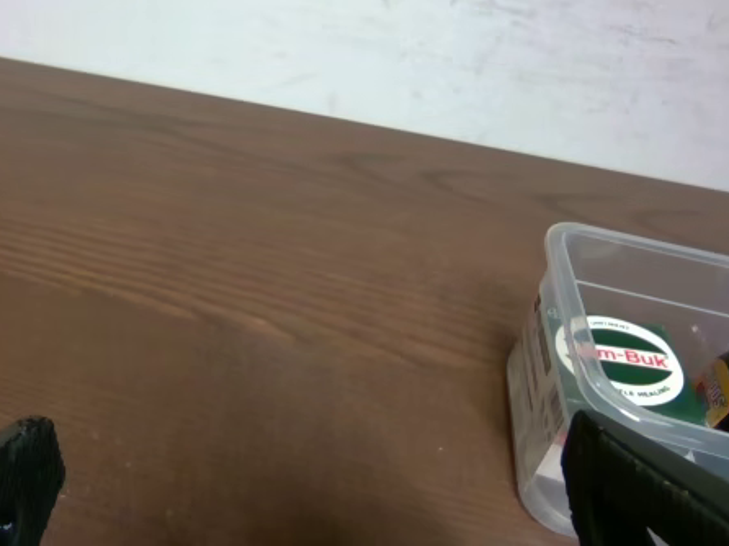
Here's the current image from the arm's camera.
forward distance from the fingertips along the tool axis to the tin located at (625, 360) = 13.3 centimeters
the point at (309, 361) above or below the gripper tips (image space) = above
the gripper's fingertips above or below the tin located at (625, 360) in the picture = below
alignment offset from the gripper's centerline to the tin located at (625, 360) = 15.6 centimeters to the right, 8.5 centimeters down
